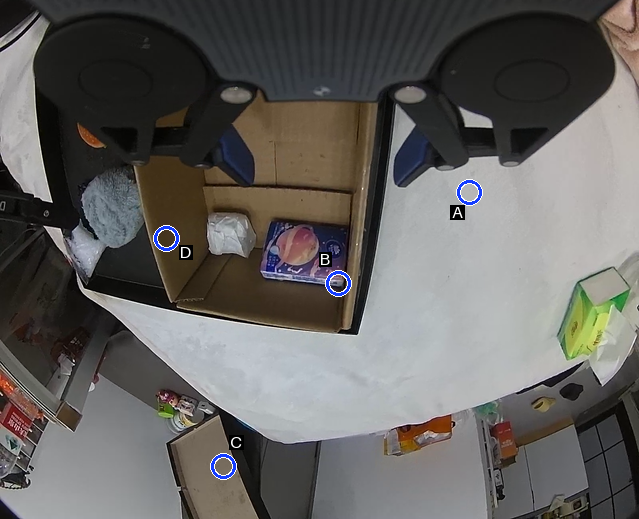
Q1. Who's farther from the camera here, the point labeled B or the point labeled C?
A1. point labeled C

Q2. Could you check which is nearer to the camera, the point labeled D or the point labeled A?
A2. point labeled D

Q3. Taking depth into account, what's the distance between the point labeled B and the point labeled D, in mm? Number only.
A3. 151

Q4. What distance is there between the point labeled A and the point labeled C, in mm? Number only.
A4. 801

